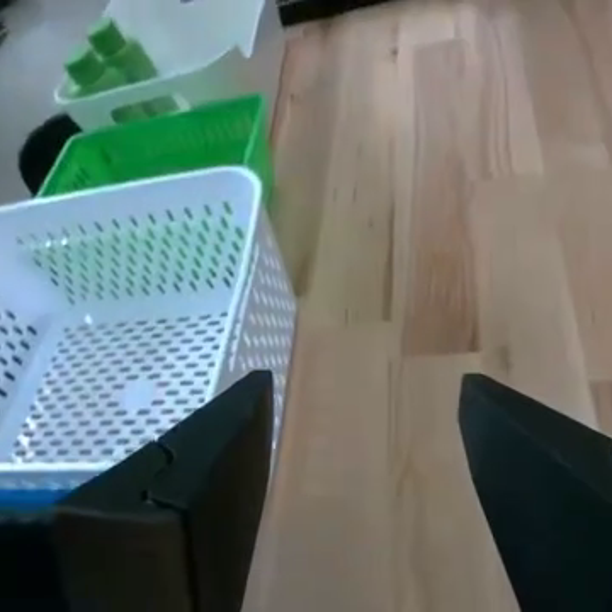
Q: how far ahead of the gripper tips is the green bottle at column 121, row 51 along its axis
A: around 32.9 centimeters
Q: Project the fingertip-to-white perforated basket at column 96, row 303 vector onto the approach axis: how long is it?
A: around 23.1 centimeters
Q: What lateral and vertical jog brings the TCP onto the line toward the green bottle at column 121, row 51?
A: left: 15.1 centimeters, up: 9.5 centimeters
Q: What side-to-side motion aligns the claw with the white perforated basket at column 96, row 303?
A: left: 15.2 centimeters
